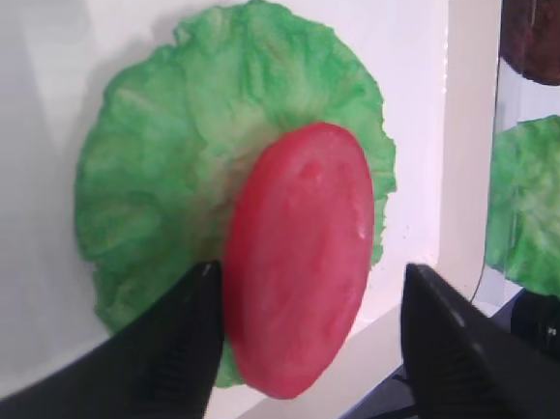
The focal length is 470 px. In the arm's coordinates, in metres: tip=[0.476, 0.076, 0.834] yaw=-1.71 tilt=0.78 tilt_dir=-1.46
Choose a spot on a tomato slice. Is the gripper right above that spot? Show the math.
Tomato slice: at (302, 253)
Where the gripper would land: (294, 272)
Offset right in the picture ≈ 0.003 m
Offset up in the picture ≈ 0.005 m
Picture right, in the arm's axes = (cos(yaw), sin(yaw)) = (cos(-1.71), sin(-1.71)) = (-0.139, -0.990)
Picture up, in the arm's axes = (-sin(yaw), cos(yaw)) = (0.990, -0.139)
Move = offset right * picture right + offset up * picture up = 0.003 * (-0.139, -0.990) + 0.005 * (0.990, -0.139) = (0.005, -0.004) m
New position = tip + move = (0.476, 0.076) + (0.005, -0.004) = (0.481, 0.072) m
Length of the move = sqrt(0.005^2 + (-0.004)^2) = 0.006 m
Lined up (within 0.02 m)? 0.006 < 0.02, so yes
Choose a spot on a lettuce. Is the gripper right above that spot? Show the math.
Lettuce: at (194, 147)
Where the gripper would land: (294, 272)
Offset right in the picture ≈ -0.013 m
Offset up in the picture ≈ 0.033 m
Picture right, in the arm's axes = (cos(yaw), sin(yaw)) = (cos(-1.71), sin(-1.71)) = (-0.139, -0.990)
Picture up, in the arm's axes = (-sin(yaw), cos(yaw)) = (0.990, -0.139)
Move = offset right * picture right + offset up * picture up = -0.013 * (-0.139, -0.990) + 0.033 * (0.990, -0.139) = (0.034, 0.008) m
New position = tip + move = (0.476, 0.076) + (0.034, 0.008) = (0.510, 0.084) m
Length of the move = sqrt(0.034^2 + 0.008^2) = 0.035 m
Lined up (within 0.02 m)? 0.035 >= 0.02, so no
